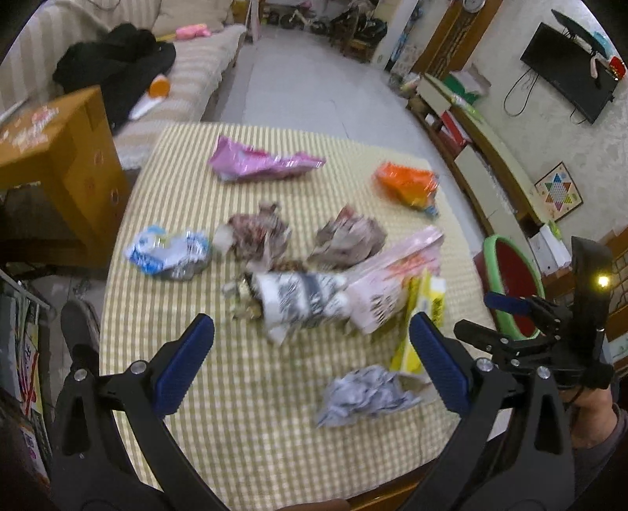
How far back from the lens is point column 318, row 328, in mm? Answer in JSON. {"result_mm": 242}
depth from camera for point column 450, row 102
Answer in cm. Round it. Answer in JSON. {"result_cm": 133}
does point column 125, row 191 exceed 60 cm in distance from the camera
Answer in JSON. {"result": false}
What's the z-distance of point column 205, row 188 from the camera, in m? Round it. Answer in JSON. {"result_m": 0.29}
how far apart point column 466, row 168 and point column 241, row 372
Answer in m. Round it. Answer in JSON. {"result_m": 1.67}
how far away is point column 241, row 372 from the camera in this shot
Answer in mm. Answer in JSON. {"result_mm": 198}
